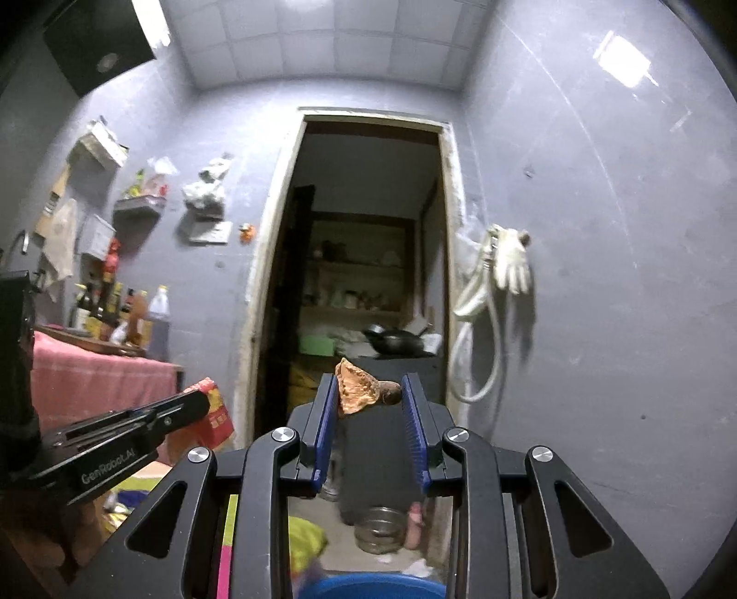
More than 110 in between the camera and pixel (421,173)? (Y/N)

N

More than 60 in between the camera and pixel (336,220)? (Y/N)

Y

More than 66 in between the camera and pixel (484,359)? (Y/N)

N

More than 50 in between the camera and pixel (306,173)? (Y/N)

Y

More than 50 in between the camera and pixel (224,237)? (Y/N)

N

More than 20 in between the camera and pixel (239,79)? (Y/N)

Y

